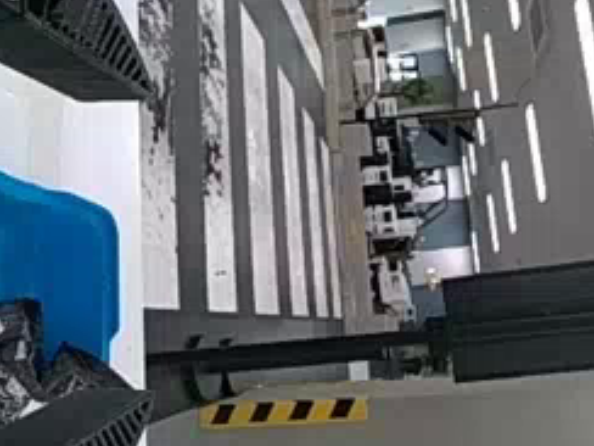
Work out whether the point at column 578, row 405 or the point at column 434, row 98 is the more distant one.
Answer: the point at column 434, row 98
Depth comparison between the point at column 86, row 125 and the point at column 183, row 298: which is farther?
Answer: the point at column 183, row 298
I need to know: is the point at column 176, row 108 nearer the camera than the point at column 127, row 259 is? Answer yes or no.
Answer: no
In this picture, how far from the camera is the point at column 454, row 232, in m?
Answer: about 7.94 m
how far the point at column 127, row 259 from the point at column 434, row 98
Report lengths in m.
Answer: about 7.48 m
